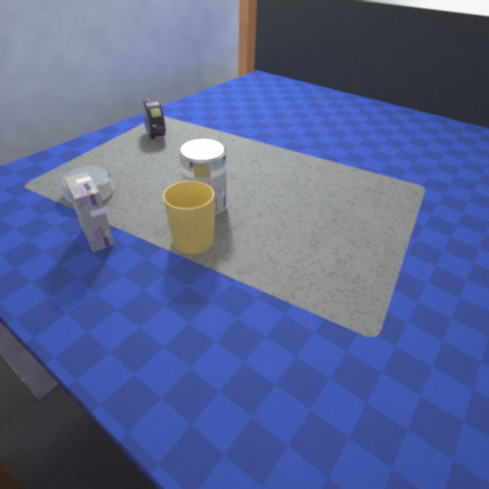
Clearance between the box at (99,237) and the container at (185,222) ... 8 cm
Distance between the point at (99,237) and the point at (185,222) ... 14 cm
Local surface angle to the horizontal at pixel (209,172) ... 90 degrees
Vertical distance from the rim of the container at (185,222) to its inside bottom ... 8 cm
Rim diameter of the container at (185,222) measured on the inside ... 7 cm
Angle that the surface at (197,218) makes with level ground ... 89 degrees
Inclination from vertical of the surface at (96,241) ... 1 degree
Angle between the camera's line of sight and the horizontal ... 42 degrees
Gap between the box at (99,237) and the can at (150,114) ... 28 cm
